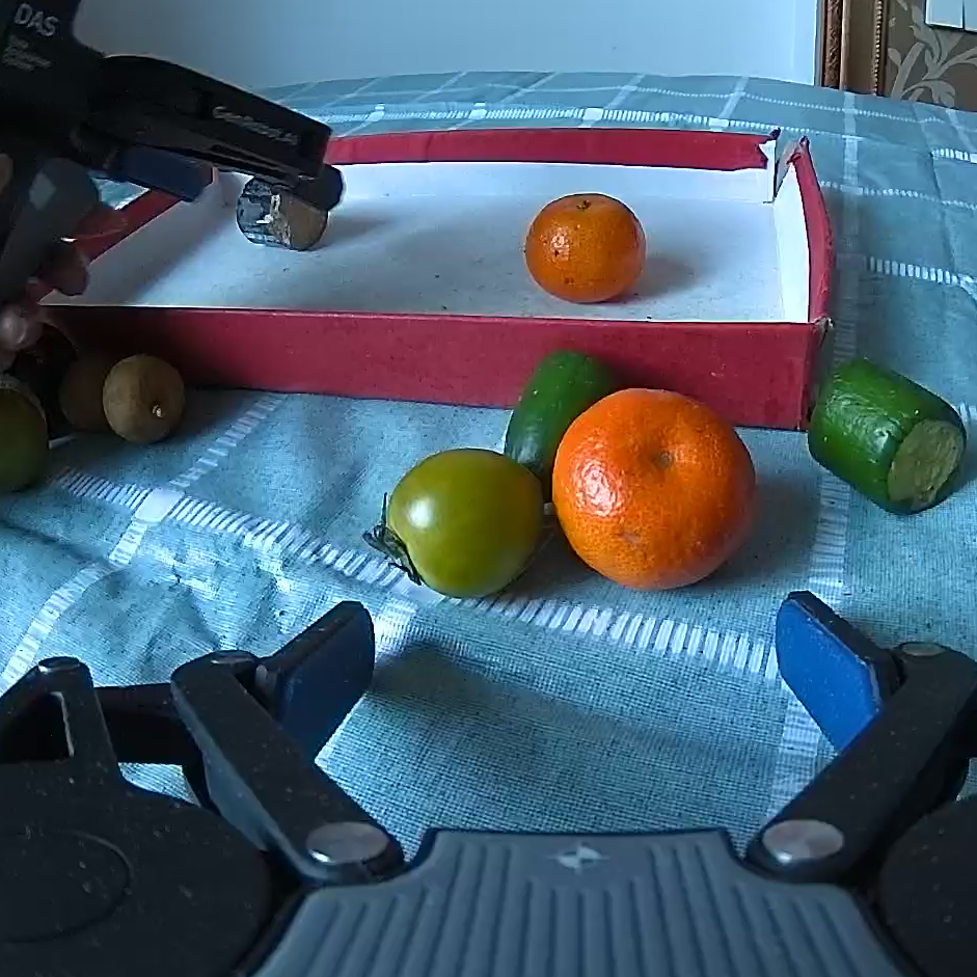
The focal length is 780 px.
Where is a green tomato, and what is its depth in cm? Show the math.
Pixel: (460, 525)
Opposite edges: (399, 483), (530, 557)
Size in pixels = sqrt((530 - 399)^2 + (557 - 483)^2) = 150 px
Actual size ≈ 3.2 cm
Depth = focal length * actual size / size in pixels = 780 * 3.2 / 150 = 16.6 cm
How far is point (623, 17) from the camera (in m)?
0.817
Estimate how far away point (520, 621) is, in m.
0.163
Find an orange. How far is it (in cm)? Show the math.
Pixel: (656, 483)
Opposite edges: (554, 476), (752, 504)
Size in pixels = sqrt((752 - 554)^2 + (504 - 476)^2) = 200 px
Actual size ≈ 4.2 cm
Depth = focal length * actual size / size in pixels = 780 * 4.2 / 200 = 16.4 cm
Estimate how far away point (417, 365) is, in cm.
22.2
